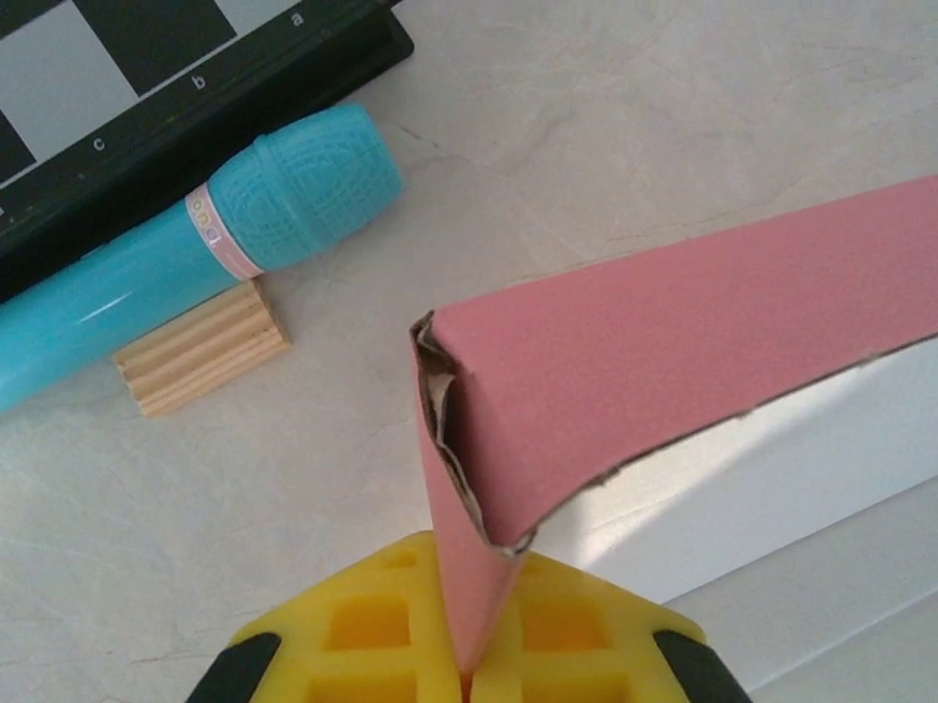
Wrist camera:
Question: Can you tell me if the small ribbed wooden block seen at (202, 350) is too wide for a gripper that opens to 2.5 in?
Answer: no

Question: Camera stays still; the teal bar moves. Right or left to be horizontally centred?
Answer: right

